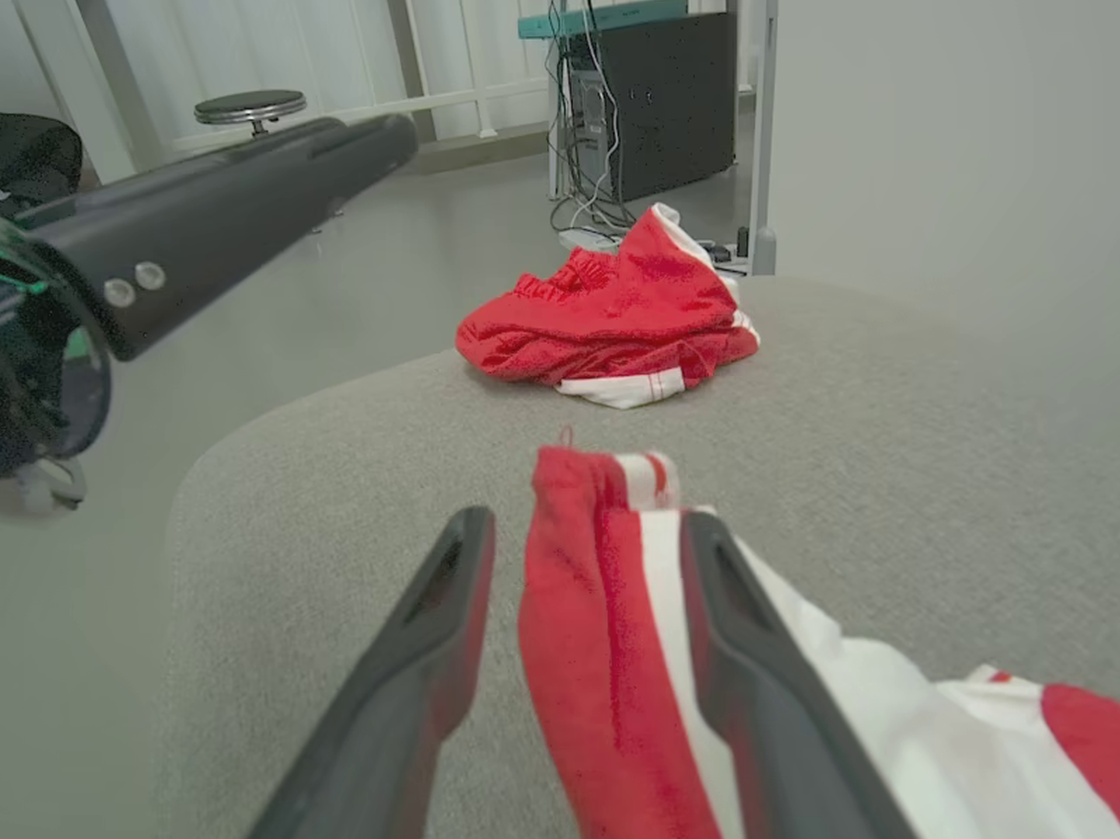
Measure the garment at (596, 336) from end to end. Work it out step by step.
Physical size ≈ 13.2 cm
Edge pixels: (515, 380), (716, 273)
Apparent size = √((716 - 515)² + (380 - 273)²) = 228 px
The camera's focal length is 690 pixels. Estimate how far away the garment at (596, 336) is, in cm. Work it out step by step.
Depth = focal length × physical size / apparent size = 690 × 13.2 / 228 = 39.9 cm
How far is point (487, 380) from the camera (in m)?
0.39
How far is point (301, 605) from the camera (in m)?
0.27
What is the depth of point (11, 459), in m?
0.12
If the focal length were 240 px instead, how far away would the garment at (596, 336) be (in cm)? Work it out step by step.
Depth = focal length × physical size / apparent size = 240 × 13.2 / 228 = 13.9 cm
